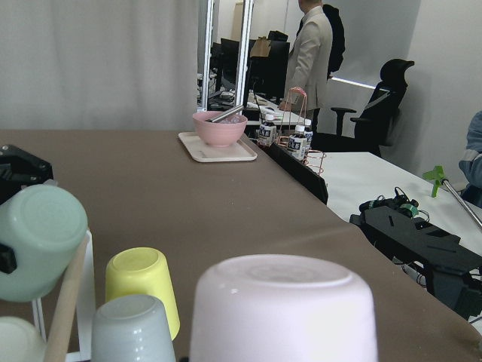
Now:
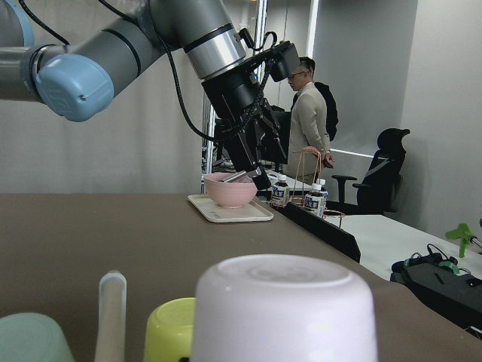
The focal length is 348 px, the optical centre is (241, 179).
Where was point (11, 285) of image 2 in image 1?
hidden
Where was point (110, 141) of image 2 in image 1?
[104, 73]
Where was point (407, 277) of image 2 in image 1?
[362, 219]
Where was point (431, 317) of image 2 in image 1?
[373, 255]
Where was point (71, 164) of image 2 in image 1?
[67, 96]
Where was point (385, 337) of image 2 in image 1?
hidden
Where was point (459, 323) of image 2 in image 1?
[401, 258]
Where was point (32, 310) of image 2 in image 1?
hidden
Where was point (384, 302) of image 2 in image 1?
[336, 241]
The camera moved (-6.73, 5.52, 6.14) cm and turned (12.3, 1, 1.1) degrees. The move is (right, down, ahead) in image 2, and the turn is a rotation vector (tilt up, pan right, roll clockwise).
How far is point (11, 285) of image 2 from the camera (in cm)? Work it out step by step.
Same point in image 1: hidden, so can't triangulate
Depth by eye ≈ 58.5 cm
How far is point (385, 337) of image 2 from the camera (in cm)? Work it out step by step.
Same point in image 1: hidden, so can't triangulate
Depth by eye ≈ 51.9 cm
